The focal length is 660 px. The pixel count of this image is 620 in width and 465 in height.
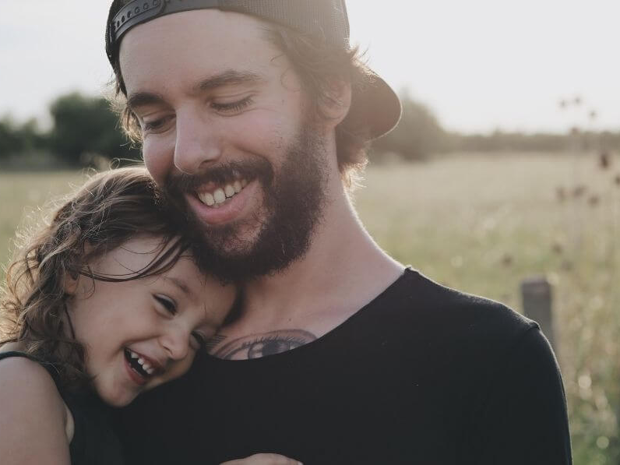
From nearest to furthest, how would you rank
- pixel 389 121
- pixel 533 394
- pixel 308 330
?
pixel 533 394
pixel 308 330
pixel 389 121

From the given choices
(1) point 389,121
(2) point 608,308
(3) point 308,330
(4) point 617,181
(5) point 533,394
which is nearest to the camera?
(5) point 533,394

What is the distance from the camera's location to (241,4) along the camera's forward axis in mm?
1752

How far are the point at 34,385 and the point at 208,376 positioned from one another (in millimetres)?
413

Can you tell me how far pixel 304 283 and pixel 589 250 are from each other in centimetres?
333

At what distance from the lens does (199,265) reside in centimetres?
192

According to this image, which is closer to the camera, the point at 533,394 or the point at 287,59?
the point at 533,394

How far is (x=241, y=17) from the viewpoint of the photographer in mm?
1766

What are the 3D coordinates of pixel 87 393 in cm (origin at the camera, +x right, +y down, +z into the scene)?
(-61, 44, 188)

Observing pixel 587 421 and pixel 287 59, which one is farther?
pixel 587 421

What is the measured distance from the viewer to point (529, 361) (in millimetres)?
1442

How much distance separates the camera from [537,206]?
15113 millimetres

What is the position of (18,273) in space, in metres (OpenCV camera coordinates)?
(-0.89, 0.12, 2.11)

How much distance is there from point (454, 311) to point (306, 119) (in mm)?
687

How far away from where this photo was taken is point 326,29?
197 cm

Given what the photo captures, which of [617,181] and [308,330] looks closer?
[308,330]

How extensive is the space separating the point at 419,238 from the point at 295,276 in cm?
877

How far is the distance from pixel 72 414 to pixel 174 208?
2.04ft

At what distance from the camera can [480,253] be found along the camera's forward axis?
9056 millimetres

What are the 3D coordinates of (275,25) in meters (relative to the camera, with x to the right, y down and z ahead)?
(-0.09, -0.56, 1.82)

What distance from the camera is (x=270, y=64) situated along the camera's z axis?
5.87 ft

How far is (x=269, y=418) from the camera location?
1592mm

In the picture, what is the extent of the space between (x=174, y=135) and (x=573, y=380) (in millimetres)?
2580
